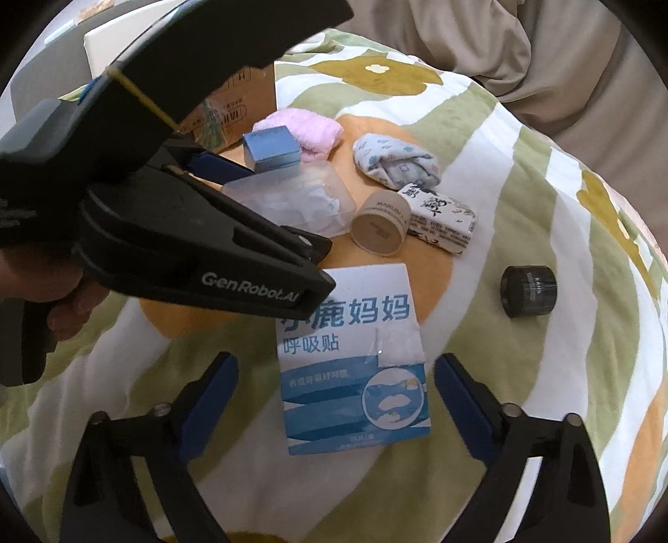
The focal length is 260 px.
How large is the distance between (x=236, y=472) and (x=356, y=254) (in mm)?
146

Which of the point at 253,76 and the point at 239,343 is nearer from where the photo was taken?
the point at 239,343

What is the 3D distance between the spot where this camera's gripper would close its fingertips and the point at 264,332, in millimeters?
41

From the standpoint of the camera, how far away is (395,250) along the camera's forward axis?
0.150m

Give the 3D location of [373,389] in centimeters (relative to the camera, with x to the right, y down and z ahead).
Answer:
(1.7, 4.3, 9.9)

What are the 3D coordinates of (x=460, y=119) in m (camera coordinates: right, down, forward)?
(0.187, -0.244, 0.288)

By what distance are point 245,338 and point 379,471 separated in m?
0.102

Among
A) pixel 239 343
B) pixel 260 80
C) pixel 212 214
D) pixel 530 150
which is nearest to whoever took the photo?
pixel 212 214

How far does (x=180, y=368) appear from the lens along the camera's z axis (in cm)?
12.2

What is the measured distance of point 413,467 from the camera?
10.6 centimetres

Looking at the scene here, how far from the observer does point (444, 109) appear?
298 mm

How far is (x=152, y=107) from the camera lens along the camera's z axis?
0.033 metres

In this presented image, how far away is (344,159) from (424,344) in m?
0.170

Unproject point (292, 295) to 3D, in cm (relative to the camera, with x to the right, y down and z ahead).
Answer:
(-1.4, 0.3, 8.7)

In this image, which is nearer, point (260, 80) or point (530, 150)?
point (260, 80)

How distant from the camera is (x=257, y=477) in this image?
0.101 m

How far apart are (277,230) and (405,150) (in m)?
0.134

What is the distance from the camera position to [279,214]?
0.485 ft

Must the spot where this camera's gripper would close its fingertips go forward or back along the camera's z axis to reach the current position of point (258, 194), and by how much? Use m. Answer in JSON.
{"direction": "forward", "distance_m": 0.021}

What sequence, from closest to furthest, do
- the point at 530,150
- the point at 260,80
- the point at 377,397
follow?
the point at 377,397 < the point at 260,80 < the point at 530,150

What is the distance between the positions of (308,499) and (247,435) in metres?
0.047

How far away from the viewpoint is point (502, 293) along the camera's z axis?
0.147m

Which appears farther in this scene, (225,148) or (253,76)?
(225,148)

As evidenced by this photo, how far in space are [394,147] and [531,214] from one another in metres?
0.171

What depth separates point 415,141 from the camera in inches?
9.19

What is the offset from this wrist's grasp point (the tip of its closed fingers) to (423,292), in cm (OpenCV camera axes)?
(5.2, -3.2, 1.6)

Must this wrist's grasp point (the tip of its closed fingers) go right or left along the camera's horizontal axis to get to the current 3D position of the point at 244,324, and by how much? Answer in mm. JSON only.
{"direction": "left", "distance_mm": 50}
